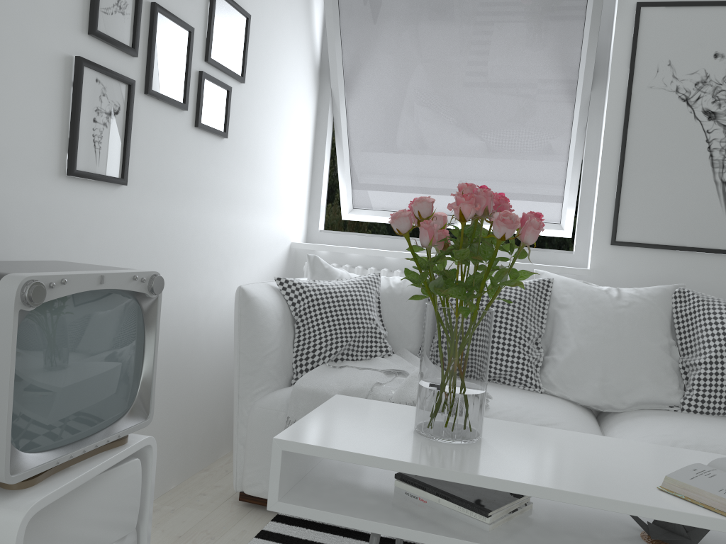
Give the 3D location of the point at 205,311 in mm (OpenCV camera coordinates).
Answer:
(-598, 150, 2395)

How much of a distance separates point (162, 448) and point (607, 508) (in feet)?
5.09

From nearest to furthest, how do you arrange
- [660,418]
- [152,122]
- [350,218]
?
[152,122] → [660,418] → [350,218]

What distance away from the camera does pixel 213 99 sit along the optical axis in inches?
89.7

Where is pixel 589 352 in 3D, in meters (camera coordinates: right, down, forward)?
(0.83, 0.30, 2.32)

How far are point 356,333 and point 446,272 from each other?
99 centimetres

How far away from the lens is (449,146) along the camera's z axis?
131 inches

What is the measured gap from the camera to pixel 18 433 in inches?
42.2

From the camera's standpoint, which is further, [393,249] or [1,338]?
[393,249]

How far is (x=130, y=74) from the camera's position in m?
1.83

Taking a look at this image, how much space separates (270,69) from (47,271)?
1.83 meters

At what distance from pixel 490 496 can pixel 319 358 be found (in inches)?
42.0

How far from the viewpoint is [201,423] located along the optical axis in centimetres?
245

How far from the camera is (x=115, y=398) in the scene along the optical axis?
1.31 meters

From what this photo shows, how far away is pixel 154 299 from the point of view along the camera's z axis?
4.57 ft

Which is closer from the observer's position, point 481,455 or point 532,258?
point 481,455

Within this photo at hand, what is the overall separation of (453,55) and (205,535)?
2378 mm

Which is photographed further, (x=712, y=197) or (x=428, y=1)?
(x=428, y=1)

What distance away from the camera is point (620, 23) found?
2795 millimetres

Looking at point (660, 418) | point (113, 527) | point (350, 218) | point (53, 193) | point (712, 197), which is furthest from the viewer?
point (350, 218)

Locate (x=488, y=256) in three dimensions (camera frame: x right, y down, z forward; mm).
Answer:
(271, -33, 1363)

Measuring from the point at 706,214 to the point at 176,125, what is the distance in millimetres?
2207

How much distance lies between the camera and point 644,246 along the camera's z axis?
9.11ft
